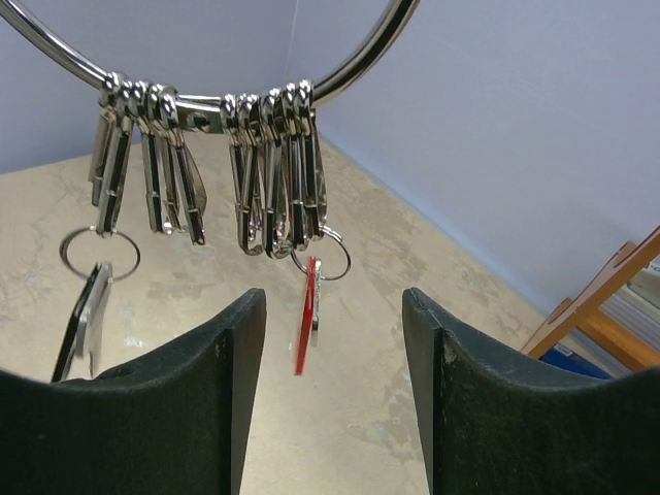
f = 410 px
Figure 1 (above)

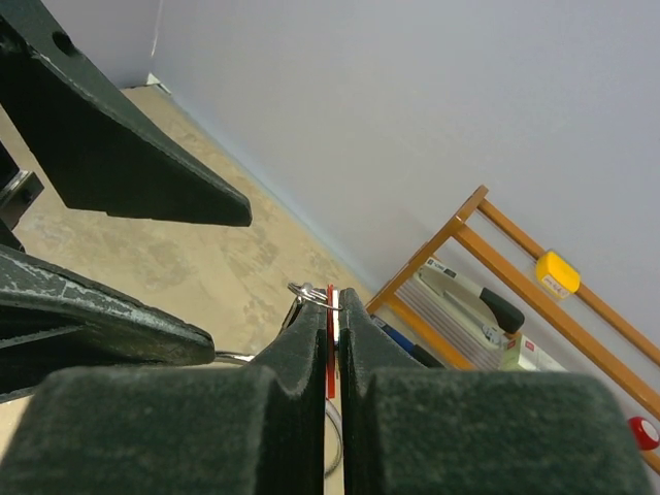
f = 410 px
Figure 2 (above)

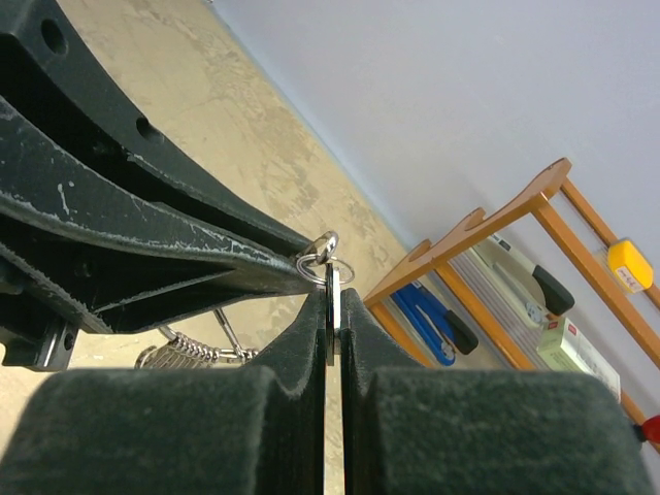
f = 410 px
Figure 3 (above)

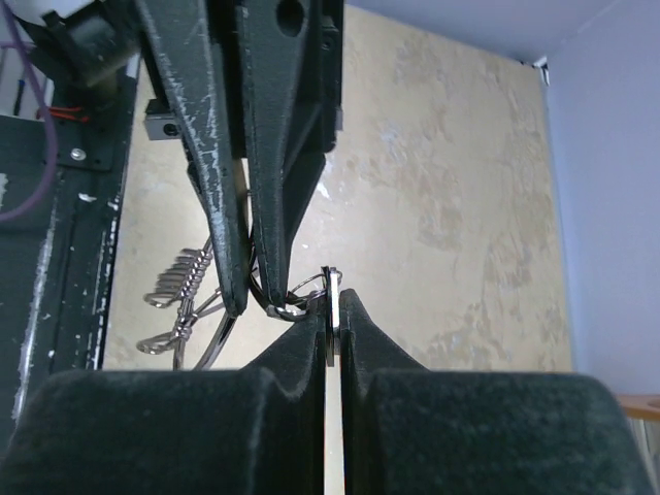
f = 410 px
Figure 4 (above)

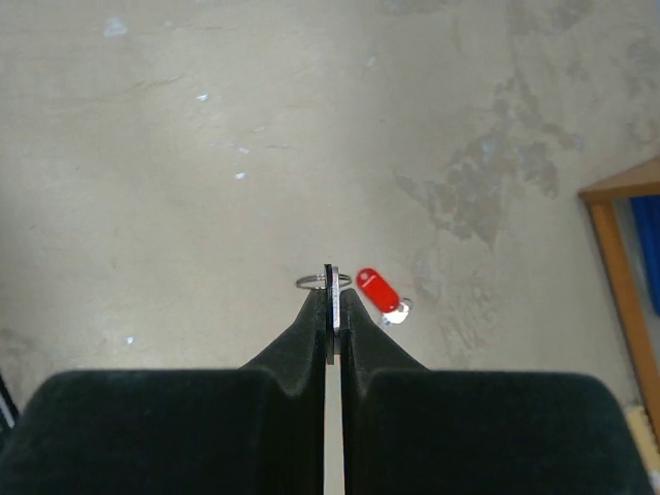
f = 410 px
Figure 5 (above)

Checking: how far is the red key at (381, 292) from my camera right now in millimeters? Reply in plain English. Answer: About 373 mm from the camera.
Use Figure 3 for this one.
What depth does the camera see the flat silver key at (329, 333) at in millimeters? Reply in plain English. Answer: 103 mm, roughly.
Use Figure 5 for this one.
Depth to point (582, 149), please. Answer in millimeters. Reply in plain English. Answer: Roughly 412 mm from the viewpoint.
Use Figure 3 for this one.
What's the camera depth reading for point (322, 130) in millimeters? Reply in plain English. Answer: 719 mm from the camera.
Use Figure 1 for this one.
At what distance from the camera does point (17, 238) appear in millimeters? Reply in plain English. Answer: 465 mm.
